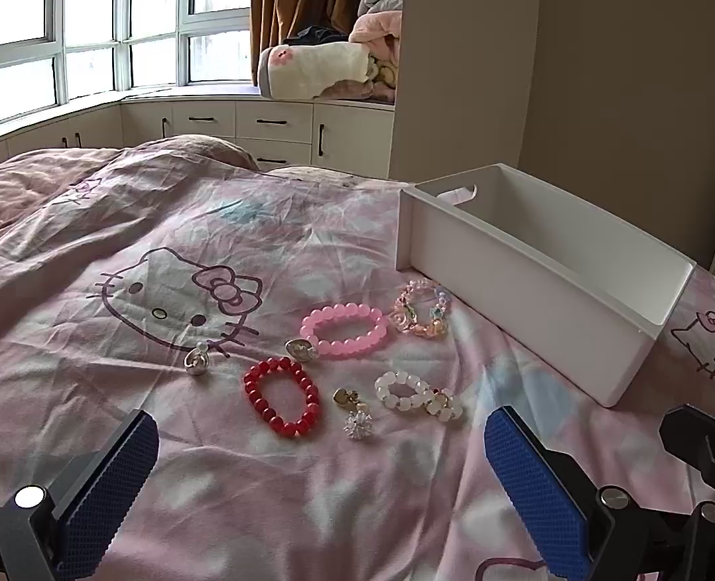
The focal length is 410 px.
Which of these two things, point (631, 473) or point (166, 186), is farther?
point (166, 186)

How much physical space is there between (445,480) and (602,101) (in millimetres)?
1235

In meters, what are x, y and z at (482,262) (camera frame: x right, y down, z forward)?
(0.118, -0.026, 0.373)

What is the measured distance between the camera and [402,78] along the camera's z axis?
1.045 metres

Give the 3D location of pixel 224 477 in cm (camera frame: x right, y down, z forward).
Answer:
(-7.9, 11.4, 22.0)

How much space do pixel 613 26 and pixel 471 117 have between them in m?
0.586

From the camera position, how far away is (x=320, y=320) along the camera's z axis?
0.373 meters

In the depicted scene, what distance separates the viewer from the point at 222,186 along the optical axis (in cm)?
58.8

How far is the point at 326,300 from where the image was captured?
1.311ft

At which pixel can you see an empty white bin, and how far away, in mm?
(546, 272), 309 mm

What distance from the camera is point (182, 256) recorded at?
0.406 m

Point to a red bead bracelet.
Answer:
(281,396)

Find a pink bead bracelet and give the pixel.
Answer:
(343, 330)

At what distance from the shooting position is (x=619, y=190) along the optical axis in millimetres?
1107

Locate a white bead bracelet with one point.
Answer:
[416,396]

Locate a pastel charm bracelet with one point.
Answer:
(422, 309)

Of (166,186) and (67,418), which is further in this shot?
(166,186)

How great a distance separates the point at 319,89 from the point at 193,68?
1284 millimetres

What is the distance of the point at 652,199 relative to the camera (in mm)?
1078

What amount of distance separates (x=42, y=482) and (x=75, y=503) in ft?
0.651

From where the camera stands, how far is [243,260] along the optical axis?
422 mm

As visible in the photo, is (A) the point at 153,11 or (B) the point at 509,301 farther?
(A) the point at 153,11
